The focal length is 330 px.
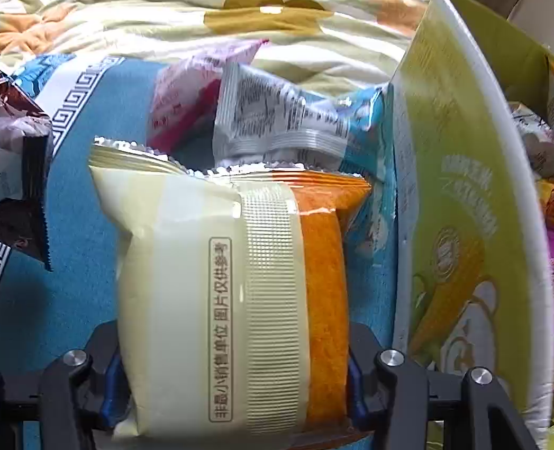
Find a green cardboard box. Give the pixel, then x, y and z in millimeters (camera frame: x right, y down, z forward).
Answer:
[467,195], at (89, -13, 131)

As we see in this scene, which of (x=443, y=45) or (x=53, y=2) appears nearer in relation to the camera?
(x=443, y=45)

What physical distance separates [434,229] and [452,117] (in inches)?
2.40

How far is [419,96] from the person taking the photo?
0.640 feet

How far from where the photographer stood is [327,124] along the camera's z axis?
168 mm

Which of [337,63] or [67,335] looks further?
[337,63]

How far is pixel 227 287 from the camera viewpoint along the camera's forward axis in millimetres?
73

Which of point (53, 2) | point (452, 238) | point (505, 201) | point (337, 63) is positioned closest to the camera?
point (505, 201)

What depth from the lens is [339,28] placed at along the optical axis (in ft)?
2.031

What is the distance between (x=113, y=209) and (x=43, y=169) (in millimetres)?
75

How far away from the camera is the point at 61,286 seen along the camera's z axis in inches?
6.92

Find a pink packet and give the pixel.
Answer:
(188, 94)

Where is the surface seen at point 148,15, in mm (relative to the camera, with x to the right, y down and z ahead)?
(-271, -469, 574)

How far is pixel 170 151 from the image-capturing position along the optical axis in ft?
0.741

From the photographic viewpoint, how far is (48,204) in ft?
0.643

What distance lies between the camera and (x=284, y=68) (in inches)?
20.30

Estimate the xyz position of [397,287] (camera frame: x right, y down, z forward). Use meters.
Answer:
(0.083, 0.043, 0.209)

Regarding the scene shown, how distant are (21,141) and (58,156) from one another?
0.128 metres

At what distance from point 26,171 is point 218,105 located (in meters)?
0.132

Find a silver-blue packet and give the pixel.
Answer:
[282,120]
